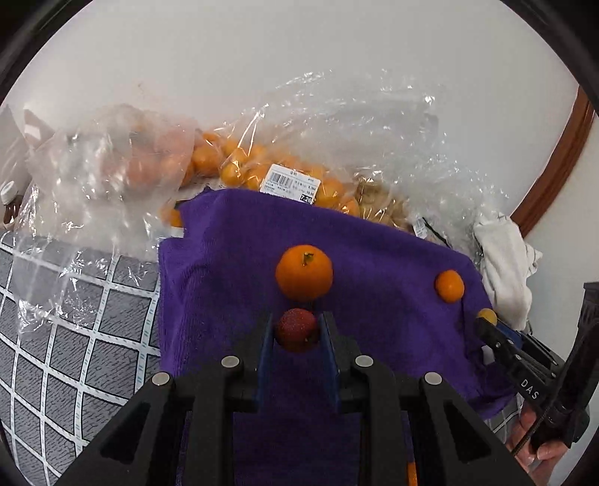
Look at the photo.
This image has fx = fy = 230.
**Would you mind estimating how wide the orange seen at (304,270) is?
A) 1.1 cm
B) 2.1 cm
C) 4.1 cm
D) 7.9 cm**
C

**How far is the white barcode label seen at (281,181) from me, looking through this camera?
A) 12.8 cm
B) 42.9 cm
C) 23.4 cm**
C

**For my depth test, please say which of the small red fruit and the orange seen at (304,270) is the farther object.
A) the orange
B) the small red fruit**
A

